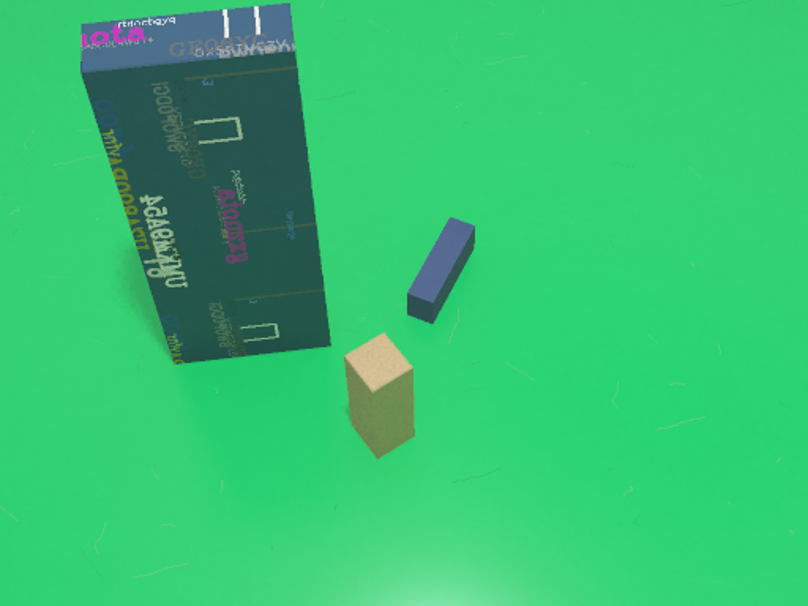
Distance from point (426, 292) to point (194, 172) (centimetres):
19.8 centimeters
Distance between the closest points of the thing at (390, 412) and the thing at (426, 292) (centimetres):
6.4 centimeters
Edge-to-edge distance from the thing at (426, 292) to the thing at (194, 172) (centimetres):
5.1 centimeters
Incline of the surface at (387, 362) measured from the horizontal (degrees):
0°
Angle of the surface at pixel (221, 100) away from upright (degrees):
0°
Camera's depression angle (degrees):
56°
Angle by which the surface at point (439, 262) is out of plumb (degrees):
90°
